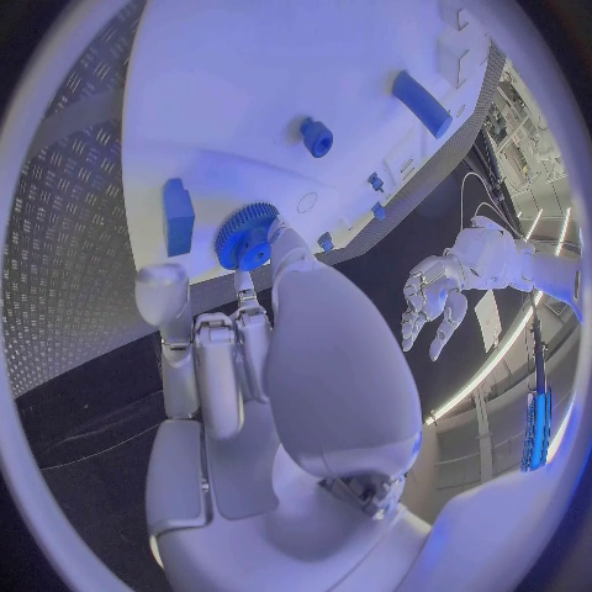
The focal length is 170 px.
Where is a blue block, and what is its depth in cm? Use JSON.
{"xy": [179, 216], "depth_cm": 5.9}
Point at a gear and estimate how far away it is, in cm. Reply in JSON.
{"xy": [246, 236], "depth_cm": 11.9}
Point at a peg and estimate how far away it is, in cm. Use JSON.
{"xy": [317, 137], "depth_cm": 6.3}
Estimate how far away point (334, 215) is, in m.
0.214
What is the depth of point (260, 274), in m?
0.238
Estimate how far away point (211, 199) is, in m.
0.089
